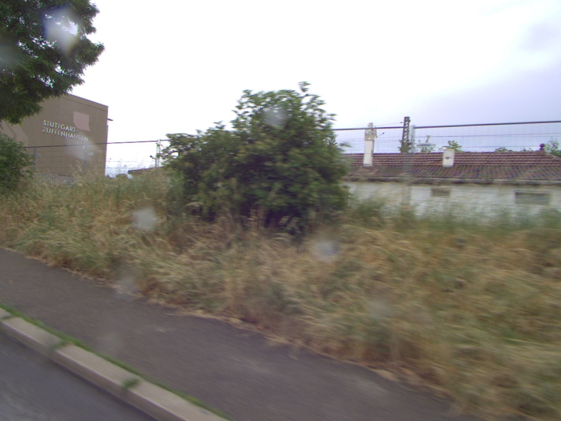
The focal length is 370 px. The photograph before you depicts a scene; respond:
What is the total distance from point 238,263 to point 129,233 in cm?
288

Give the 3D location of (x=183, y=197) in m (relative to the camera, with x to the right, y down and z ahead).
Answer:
(-2.00, -0.26, 7.52)

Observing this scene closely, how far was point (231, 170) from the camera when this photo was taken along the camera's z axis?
7.12 m

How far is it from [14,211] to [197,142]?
4.57 metres

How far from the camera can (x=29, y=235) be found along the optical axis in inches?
279

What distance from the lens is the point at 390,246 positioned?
219 inches

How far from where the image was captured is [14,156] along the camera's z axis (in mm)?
9737

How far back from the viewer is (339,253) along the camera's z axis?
4.72m

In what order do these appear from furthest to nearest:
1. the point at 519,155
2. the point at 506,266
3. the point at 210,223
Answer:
the point at 519,155, the point at 210,223, the point at 506,266

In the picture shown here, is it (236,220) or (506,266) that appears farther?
(236,220)

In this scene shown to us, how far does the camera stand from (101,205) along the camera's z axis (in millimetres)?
8389

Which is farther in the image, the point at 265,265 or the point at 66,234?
the point at 66,234

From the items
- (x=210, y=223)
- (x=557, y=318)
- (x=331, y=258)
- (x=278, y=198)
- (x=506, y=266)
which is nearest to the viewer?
(x=557, y=318)

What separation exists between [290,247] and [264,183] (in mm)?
1196

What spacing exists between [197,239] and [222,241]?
2.00 ft

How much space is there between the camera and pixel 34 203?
8.40m

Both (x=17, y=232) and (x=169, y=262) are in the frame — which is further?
(x=17, y=232)

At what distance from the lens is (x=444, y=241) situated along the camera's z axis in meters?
5.31

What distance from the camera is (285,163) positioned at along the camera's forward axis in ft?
22.3

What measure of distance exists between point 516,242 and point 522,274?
0.83m

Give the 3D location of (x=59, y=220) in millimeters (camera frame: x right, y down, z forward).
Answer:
(-4322, 182, 6970)

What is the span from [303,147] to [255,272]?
9.38 ft

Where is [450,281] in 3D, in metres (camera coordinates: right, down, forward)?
(2.03, 0.82, 4.53)
